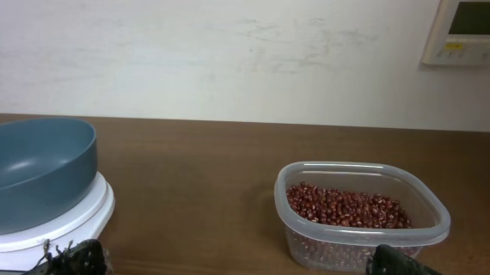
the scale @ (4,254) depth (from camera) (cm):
27
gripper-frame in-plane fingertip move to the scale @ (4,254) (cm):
23 to the left and 13 down
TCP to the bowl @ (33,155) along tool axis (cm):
26
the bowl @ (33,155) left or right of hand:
left
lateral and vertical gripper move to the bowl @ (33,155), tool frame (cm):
27 to the left and 8 down
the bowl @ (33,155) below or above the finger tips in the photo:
above
